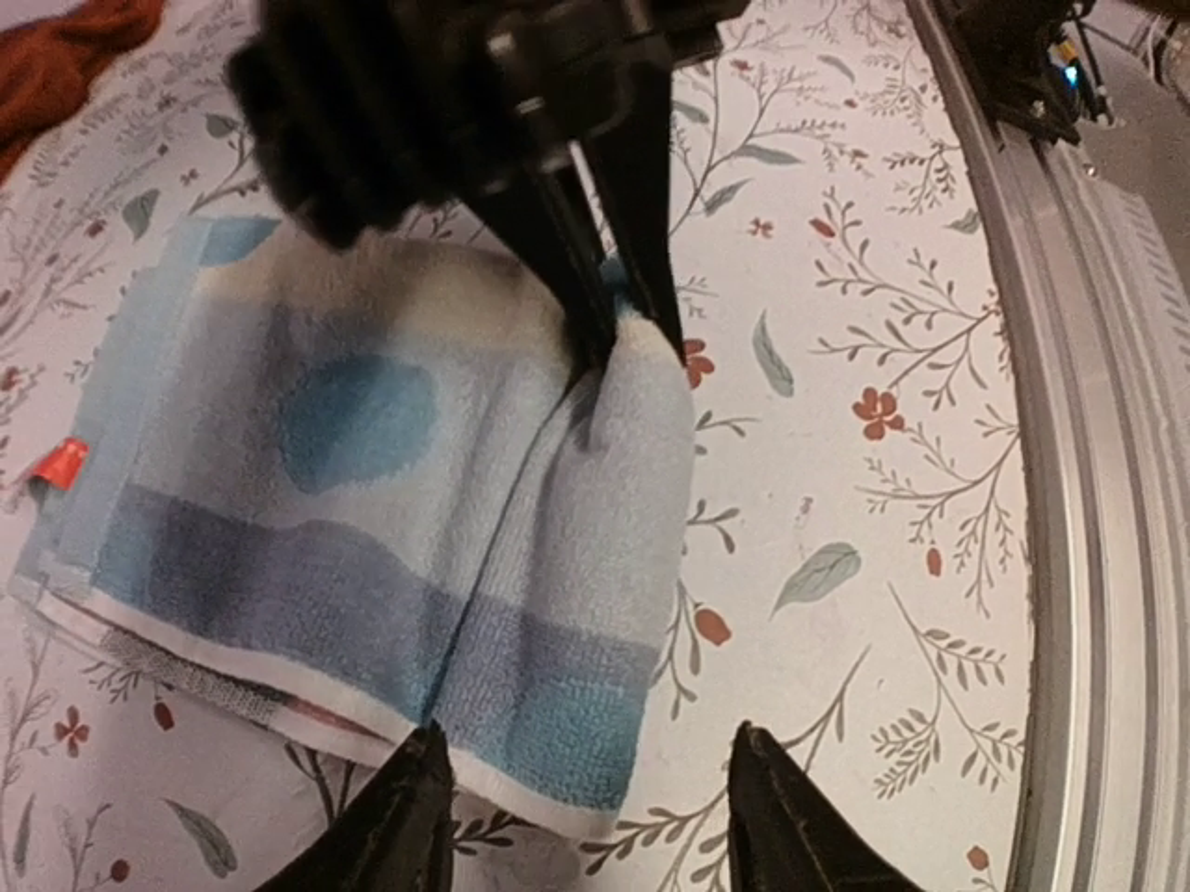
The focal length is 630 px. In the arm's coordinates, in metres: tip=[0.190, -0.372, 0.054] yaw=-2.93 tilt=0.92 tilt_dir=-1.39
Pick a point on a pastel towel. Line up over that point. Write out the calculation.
Pastel towel: at (357, 515)
Where the gripper would land: (587, 755)
Offset right in the picture ≈ -0.054 m
Offset up in the picture ≈ 0.053 m
Picture right, in the arm's axes = (cos(yaw), sin(yaw)) = (cos(-2.93), sin(-2.93)) = (-0.978, -0.210)
Picture up, in the arm's axes = (-sin(yaw), cos(yaw)) = (0.210, -0.978)
Move = offset right * picture right + offset up * picture up = -0.054 * (-0.978, -0.210) + 0.053 * (0.210, -0.978) = (0.064, -0.040) m
Goal = tip + move = (0.190, -0.372) + (0.064, -0.040) = (0.254, -0.412) m
Distance to move = sqrt(0.064^2 + (-0.040)^2) = 0.075 m
Lined up already (within 0.02 m)? 0.075 >= 0.02, so no
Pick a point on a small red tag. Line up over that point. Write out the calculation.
Small red tag: at (60, 465)
Where the gripper would land: (587, 755)
Offset right in the picture ≈ -0.168 m
Offset up in the picture ≈ 0.066 m
Picture right, in the arm's axes = (cos(yaw), sin(yaw)) = (cos(-2.93), sin(-2.93)) = (-0.978, -0.210)
Picture up, in the arm's axes = (-sin(yaw), cos(yaw)) = (0.210, -0.978)
Move = offset right * picture right + offset up * picture up = -0.168 * (-0.978, -0.210) + 0.066 * (0.210, -0.978) = (0.178, -0.029) m
Goal = tip + move = (0.190, -0.372) + (0.178, -0.029) = (0.368, -0.401) m
Distance to move = sqrt(0.178^2 + (-0.029)^2) = 0.180 m
Lined up already (within 0.02 m)? 0.180 >= 0.02, so no
